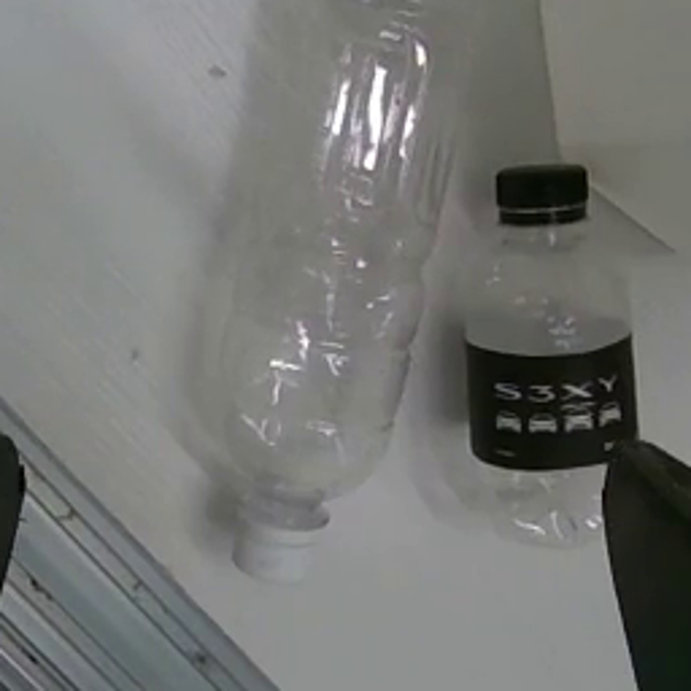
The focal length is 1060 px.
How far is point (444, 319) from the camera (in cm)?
41.1
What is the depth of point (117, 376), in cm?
38.9
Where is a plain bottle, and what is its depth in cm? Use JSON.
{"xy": [319, 265], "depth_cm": 39.5}
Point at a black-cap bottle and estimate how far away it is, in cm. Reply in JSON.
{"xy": [546, 360], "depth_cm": 36.2}
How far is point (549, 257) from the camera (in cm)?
37.4
